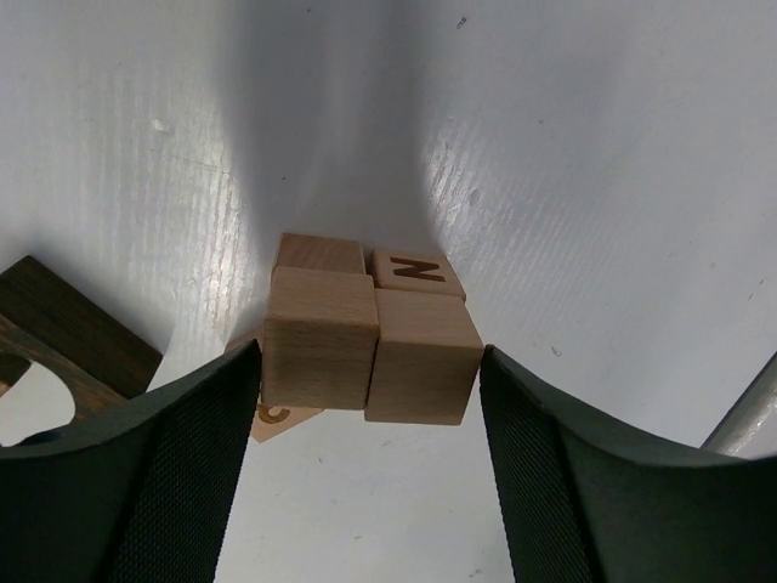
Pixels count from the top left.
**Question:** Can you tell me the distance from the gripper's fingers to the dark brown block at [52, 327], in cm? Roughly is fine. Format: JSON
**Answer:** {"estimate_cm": 11}

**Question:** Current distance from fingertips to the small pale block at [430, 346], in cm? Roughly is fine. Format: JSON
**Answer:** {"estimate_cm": 3}

